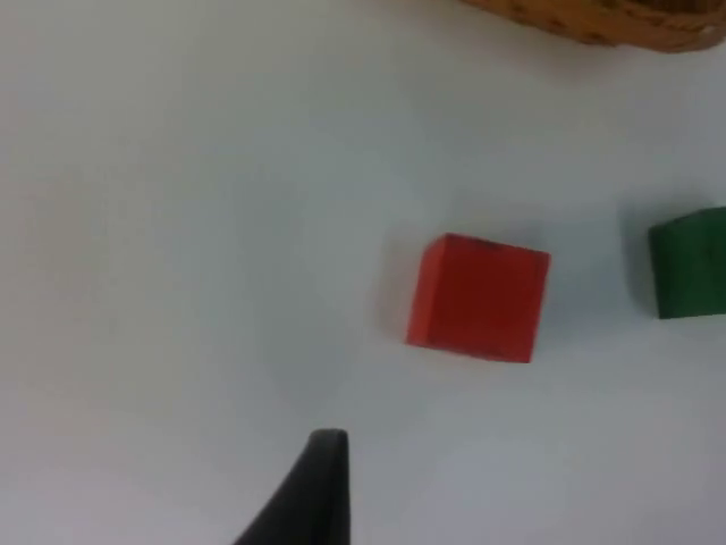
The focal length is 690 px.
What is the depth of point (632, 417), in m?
0.358
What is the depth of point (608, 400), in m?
0.357
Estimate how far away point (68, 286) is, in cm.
33.6
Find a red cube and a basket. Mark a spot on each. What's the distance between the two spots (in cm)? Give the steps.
Red cube: at (478, 303), depth ≈ 30.5 cm
Basket: at (659, 25), depth ≈ 30.7 cm
Difference across the image ≈ 14.5 cm
Depth difference = 30.7 - 30.5 = 0.2 cm
Distance = √(difference across the image² + depth difference²) = √(14.5² + 0.2²) = 14.5 cm
